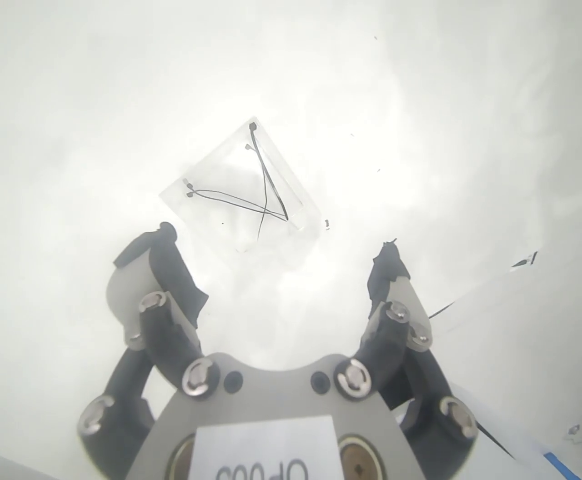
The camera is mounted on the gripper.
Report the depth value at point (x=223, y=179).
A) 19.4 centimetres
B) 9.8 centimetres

A

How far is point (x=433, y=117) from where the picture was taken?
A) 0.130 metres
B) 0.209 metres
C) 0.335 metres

B

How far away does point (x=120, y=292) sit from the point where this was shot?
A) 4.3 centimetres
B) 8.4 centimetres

B

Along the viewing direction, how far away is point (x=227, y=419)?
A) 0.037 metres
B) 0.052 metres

B

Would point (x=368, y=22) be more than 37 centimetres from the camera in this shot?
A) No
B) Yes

A

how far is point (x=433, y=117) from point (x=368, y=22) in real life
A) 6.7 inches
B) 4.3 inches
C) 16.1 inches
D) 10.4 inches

B

